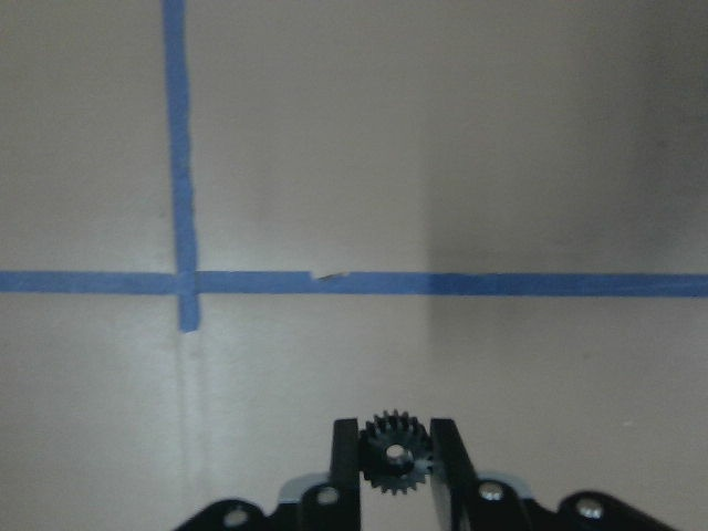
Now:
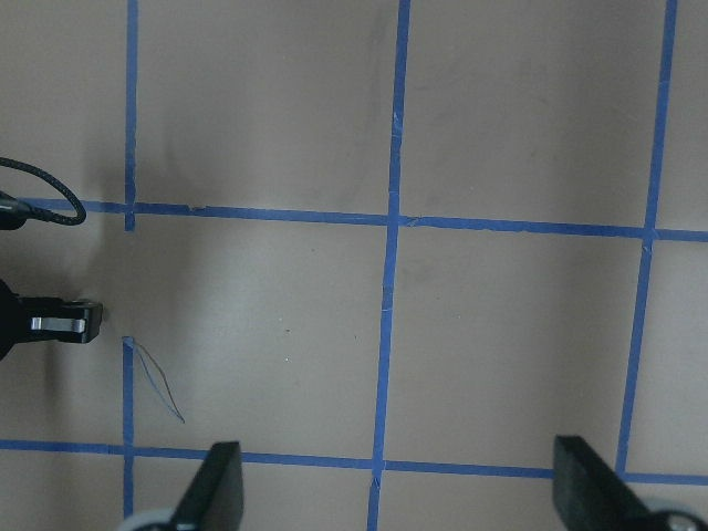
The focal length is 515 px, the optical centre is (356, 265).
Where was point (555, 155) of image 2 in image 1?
out of view
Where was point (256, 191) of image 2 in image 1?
[456, 236]
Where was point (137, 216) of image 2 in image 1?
[203, 298]
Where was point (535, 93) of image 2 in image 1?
out of view
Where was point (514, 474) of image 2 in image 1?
out of view
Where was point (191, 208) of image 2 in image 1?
[317, 278]
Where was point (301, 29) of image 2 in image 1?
out of view
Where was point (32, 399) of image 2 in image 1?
out of view
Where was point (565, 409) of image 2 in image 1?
out of view
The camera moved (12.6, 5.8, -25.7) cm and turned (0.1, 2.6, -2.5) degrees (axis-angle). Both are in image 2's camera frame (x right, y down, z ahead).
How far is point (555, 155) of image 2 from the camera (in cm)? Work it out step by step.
Same point in image 1: out of view, so can't triangulate
Estimated depth ≈ 47.2 cm
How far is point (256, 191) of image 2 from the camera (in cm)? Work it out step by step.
Same point in image 1: (456, 236)
Lens distortion: small
Corrected for the turn = (456, 236) rotated by (-0.1, -2.6, 2.5) degrees = (433, 241)
Shift in x = 433 - 256 = 177 px
Pixels from centre = 433 - 356 = 77 px
Depth = (focal length × move right - pixels from centre × move ahead) / shift = (515 × 12.6 - 77 × (-25.7)) / 177 = (6489 - (-1978.9)) / 177 = 8467.9 / 177 = 47.8 cm
